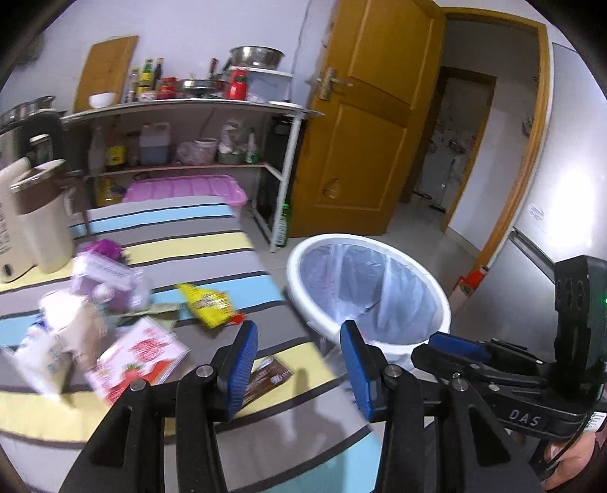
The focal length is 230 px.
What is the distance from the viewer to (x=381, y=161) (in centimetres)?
127.6

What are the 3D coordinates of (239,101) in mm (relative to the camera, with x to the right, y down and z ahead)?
(-223, -603, 681)

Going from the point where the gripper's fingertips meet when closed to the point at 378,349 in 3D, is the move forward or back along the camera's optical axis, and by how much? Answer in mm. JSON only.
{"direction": "back", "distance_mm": 39}

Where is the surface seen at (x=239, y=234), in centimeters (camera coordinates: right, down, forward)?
(-9.2, -4.5, 34.2)

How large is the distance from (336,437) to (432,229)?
2.571m

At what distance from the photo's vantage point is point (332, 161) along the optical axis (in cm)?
115.9

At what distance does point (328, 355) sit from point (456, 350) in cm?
13.9

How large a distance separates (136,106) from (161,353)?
89.0 cm

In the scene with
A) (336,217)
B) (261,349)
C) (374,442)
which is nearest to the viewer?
(374,442)

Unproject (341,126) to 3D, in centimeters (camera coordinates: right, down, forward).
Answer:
(20.9, -71.7, 103.7)

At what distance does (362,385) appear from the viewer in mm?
74

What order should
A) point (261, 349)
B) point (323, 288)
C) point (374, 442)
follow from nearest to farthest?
point (374, 442)
point (261, 349)
point (323, 288)

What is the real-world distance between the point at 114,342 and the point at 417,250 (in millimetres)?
1907

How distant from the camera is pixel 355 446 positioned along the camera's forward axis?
0.446 feet

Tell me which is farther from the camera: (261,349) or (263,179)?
(263,179)

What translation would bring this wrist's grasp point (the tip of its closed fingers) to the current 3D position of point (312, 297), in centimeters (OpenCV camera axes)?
(2.1, 2.1, 26.1)

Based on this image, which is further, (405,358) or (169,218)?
(169,218)

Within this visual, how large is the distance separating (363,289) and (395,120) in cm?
121.7

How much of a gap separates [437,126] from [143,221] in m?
3.401

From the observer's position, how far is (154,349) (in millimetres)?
131

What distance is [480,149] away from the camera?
1621mm

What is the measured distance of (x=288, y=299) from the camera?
27.0 centimetres

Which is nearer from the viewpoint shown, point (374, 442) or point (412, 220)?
point (374, 442)

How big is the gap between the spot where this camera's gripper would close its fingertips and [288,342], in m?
0.088

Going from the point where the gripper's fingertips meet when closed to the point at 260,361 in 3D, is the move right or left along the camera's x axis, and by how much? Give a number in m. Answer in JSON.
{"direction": "left", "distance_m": 0.035}

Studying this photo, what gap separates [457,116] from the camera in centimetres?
225.6

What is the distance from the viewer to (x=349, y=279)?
434mm
